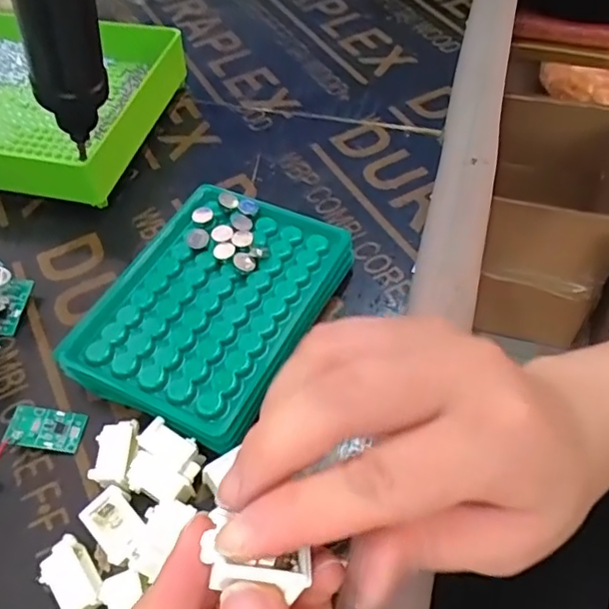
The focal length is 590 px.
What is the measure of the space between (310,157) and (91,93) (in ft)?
0.47

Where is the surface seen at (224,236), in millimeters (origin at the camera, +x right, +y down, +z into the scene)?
(-42, -36, 310)

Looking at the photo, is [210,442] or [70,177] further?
[70,177]

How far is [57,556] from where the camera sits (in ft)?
0.75

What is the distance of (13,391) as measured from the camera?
29.0 centimetres

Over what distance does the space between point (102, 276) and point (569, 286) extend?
2.780 feet

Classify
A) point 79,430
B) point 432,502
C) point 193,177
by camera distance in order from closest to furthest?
point 432,502 → point 79,430 → point 193,177

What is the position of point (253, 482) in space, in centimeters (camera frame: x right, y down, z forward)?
(-1.4, 4.7, 15.6)

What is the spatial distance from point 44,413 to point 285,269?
0.439 feet

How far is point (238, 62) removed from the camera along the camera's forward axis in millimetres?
446

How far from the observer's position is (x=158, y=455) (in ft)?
0.82

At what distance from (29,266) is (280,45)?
254 millimetres

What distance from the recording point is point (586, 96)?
1.51 meters

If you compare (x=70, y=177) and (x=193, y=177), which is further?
(x=193, y=177)

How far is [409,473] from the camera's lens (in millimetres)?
150

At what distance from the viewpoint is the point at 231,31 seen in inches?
18.78

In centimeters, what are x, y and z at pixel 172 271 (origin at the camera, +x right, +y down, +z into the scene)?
(-6.8, -1.7, 30.7)

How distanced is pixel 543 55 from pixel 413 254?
0.91 metres

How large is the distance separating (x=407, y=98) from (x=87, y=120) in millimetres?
218

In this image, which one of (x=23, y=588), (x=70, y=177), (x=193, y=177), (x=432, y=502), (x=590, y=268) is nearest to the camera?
(x=432, y=502)

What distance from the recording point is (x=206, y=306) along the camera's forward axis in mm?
291

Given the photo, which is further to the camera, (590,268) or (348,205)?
(590,268)

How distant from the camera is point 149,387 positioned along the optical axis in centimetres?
26.7
